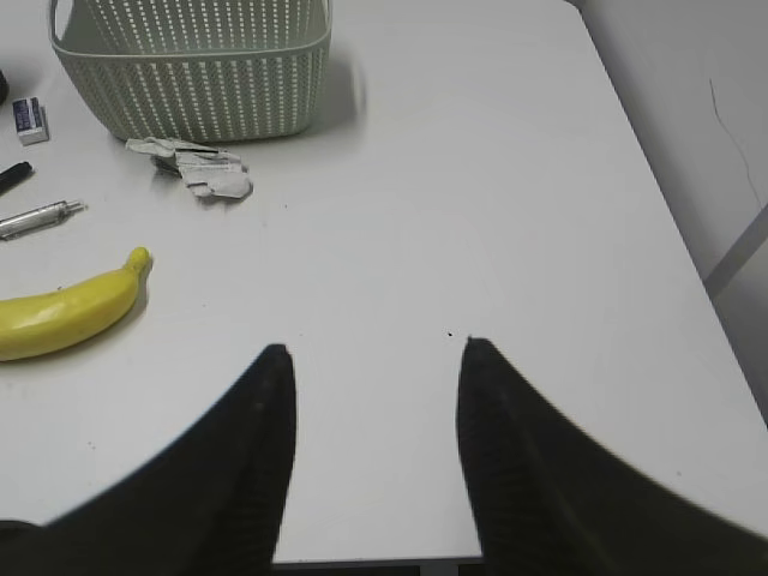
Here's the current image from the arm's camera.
wrist cam: the basket near column 196, row 71 above or below the jaws' center line, how far
Round it.
Answer: up: 1 in
remaining gripper advance to the grey pen near column 52, row 215? Round it.
Answer: approx. 12 in
How far would my fingertips travel in a straight line to get to the black pen near column 17, row 173? Round it.
Answer: approx. 17 in
